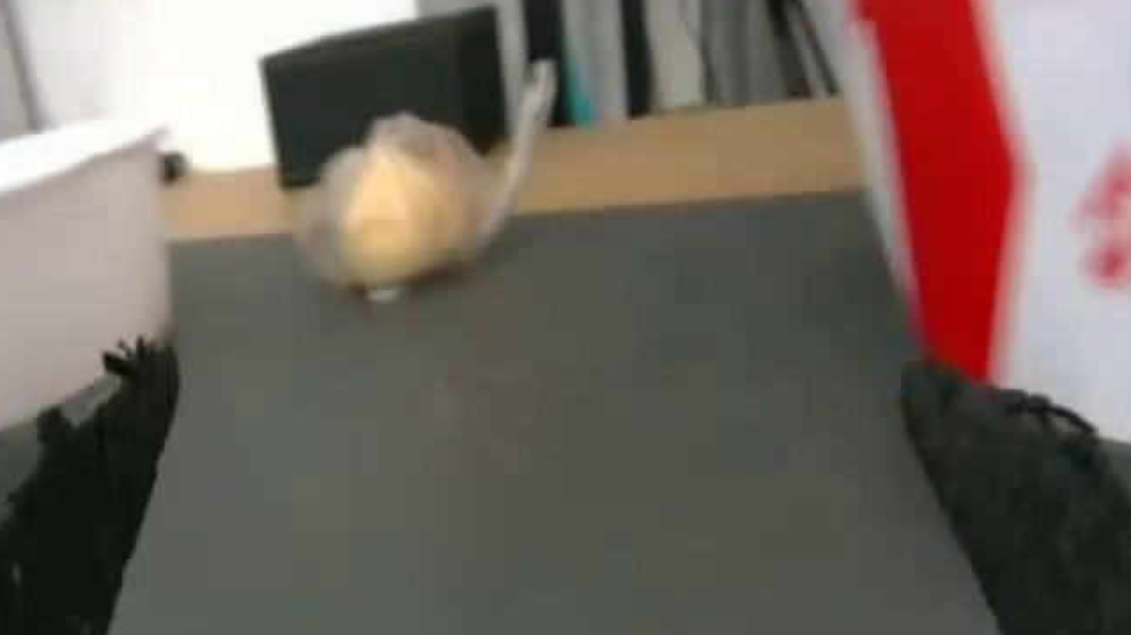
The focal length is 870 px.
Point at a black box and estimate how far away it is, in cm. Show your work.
Location: (436, 68)
Opposite edges: (271, 119), (501, 75)
Span in the image = sqrt((501 - 271)**2 + (119 - 75)**2) = 234 px
Physical span ~ 21.8 cm
Depth = focal length * physical span / span in the image = 870 * 21.8 / 234 = 81.1 cm
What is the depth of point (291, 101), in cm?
80.4
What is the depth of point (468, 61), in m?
0.756
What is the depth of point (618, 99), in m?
1.481
